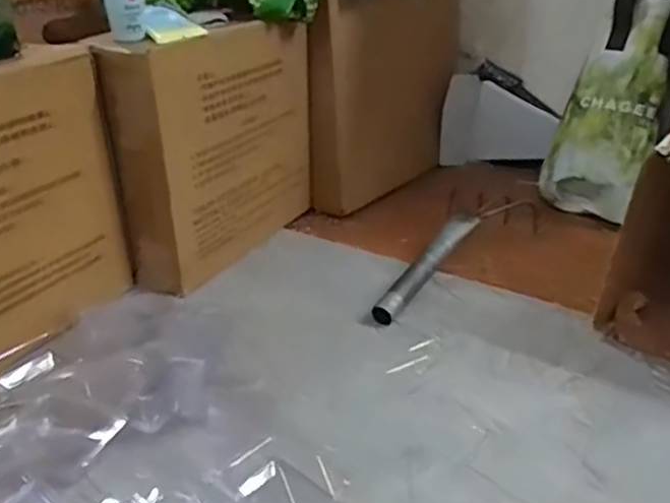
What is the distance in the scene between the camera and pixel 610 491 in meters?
0.495

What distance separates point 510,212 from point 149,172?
0.477m

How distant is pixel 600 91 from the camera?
874 millimetres

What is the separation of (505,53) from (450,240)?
0.460m

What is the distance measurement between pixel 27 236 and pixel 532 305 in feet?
1.676

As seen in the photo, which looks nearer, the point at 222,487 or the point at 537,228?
the point at 222,487

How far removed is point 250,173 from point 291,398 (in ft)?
1.114

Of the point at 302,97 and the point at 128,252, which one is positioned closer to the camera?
the point at 128,252

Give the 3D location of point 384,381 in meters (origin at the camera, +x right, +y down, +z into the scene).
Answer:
(0.043, 0.114, 0.597)

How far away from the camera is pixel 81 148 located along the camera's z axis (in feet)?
2.127

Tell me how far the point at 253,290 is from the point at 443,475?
1.036 ft

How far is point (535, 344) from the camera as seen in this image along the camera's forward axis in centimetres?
65.5

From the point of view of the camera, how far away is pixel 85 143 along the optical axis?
65.2 cm

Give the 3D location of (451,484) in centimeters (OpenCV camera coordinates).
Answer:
(8.5, 16.9, 50.1)

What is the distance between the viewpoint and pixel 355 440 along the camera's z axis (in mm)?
532

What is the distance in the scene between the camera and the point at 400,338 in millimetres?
664

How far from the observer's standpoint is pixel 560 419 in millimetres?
562

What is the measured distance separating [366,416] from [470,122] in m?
0.660

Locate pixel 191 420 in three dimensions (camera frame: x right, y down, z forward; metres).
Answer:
(-0.117, 0.137, 0.542)

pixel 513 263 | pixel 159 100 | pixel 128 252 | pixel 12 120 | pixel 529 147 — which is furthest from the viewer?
pixel 529 147

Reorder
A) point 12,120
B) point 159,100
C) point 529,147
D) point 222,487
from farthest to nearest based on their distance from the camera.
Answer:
point 529,147 → point 159,100 → point 12,120 → point 222,487

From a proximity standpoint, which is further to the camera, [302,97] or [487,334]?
[302,97]

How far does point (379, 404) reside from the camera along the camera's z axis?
57.0cm
